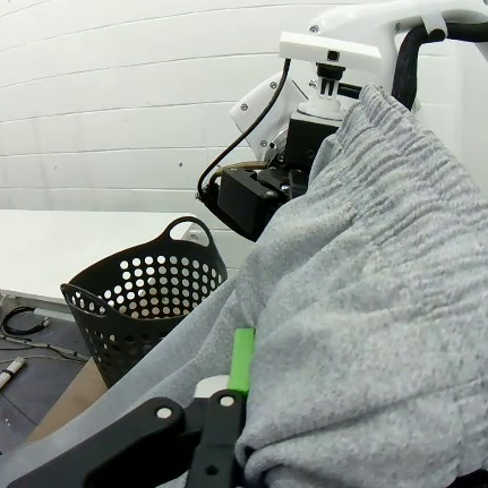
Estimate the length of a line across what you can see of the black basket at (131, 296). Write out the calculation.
Physical span ≈ 24.5 cm
Edge pixels: (82, 336), (222, 260)
Span in the image = √((222 − 82)² + (336 − 260)²) = 159 px
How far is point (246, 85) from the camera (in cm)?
162.2
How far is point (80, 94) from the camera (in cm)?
183.2
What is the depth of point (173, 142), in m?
1.769
